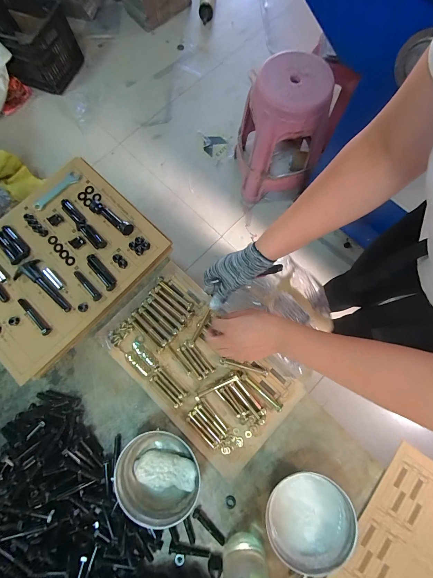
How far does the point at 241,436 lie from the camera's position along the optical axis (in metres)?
0.515

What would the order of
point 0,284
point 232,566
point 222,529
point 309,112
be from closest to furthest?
point 232,566 → point 222,529 → point 0,284 → point 309,112

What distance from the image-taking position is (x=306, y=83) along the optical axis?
100.3 centimetres

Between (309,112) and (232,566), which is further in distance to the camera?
(309,112)

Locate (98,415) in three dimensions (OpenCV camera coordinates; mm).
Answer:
(-242, 259, 544)

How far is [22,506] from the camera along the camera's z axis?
454 millimetres

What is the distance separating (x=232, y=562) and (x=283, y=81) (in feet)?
4.535

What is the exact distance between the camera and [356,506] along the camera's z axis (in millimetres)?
486

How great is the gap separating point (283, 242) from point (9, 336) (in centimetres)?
55.2

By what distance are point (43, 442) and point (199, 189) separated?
1292 mm

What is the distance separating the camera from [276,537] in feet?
1.449

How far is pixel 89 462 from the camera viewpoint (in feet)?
1.628

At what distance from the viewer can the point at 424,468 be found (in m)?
0.498

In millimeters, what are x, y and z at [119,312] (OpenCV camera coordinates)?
(-209, 50, 572)

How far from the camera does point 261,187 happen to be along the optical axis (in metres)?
1.321

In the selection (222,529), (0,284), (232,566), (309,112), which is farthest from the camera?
(309,112)

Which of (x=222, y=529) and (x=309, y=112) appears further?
(x=309, y=112)

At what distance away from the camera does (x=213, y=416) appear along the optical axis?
0.524 metres

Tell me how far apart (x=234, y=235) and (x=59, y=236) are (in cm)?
95.9

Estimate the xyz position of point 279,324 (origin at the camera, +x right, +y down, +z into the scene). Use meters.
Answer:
(0.098, 0.055, 0.411)

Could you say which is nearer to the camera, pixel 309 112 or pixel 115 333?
pixel 115 333

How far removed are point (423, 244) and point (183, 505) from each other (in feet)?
1.990

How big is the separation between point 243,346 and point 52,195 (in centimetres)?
52.9
